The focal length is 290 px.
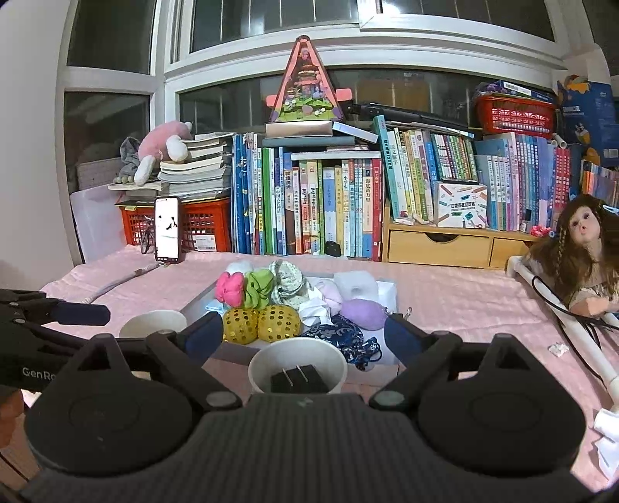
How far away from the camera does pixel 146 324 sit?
26.8 centimetres

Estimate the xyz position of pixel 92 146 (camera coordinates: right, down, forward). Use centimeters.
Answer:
(-61.7, -28.8, 62.3)

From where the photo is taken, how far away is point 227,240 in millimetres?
693

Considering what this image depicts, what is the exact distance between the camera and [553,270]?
36.0 centimetres

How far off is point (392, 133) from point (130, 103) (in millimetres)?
812

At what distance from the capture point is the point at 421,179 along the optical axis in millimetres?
617

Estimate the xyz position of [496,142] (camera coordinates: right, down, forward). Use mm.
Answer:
(436, -239, 528)

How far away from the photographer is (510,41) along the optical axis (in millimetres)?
484

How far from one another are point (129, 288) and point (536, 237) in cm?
90.1

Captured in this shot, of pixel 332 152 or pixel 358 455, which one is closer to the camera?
pixel 358 455

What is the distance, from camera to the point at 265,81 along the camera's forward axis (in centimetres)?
80.7

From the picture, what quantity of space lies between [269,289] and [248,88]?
2.486ft

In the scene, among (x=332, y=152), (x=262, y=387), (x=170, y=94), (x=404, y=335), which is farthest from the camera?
(x=170, y=94)

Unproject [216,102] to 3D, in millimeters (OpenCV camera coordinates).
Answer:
(-327, -522, 913)

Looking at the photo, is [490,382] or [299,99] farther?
[299,99]

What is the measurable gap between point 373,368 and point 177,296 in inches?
14.56

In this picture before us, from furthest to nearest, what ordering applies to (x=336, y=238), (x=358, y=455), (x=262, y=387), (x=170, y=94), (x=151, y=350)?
1. (x=170, y=94)
2. (x=336, y=238)
3. (x=262, y=387)
4. (x=151, y=350)
5. (x=358, y=455)

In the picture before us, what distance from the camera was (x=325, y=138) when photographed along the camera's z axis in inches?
23.98

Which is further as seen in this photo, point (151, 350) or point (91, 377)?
point (151, 350)

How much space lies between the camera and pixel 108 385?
52 mm

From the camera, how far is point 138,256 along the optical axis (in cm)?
69.7

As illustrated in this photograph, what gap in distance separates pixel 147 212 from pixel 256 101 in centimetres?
50.9

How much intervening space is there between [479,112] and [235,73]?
71.5 cm
